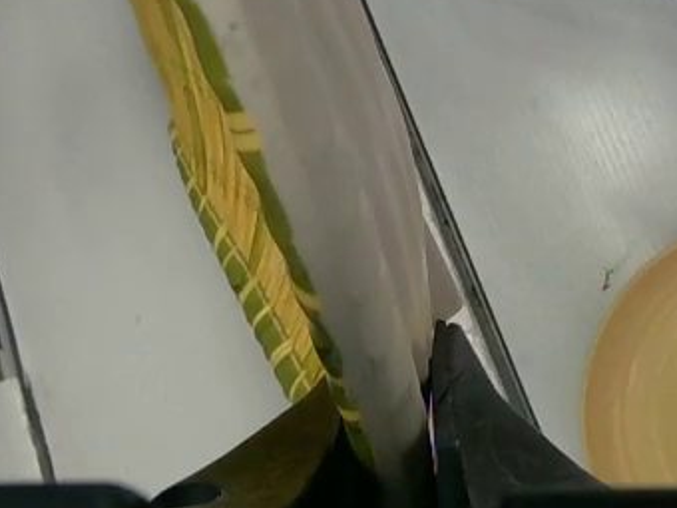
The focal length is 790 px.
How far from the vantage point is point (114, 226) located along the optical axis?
68.8 centimetres

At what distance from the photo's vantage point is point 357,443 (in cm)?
9.7

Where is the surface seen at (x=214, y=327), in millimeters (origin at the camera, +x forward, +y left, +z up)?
(604, 91, -54)

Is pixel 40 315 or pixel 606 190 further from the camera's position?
pixel 40 315

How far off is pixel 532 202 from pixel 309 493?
0.373 meters

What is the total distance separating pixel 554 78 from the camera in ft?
1.367

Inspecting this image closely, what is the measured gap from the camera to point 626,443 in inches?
15.02

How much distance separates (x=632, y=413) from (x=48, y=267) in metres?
0.562

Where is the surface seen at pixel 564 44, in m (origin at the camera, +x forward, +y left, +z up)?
(0.413, -0.122, 0.114)

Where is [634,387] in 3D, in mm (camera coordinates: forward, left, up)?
(379, -147, -67)

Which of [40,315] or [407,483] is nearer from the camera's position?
[407,483]

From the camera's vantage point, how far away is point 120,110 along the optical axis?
2.233 ft

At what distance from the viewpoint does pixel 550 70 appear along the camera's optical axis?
419mm

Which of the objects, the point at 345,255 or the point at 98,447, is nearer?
the point at 345,255

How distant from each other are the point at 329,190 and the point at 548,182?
0.360 m

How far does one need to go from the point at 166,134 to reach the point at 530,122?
322 millimetres

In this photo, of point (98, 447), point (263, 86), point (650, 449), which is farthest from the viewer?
point (98, 447)

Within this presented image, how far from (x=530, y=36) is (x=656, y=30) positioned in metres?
0.072

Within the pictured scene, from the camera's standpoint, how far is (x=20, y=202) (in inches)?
31.24

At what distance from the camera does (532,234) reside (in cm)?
42.7

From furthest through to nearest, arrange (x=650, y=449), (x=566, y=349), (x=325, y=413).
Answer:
(x=566, y=349) > (x=650, y=449) > (x=325, y=413)

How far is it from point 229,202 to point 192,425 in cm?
43.4

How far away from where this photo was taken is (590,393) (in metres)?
0.390
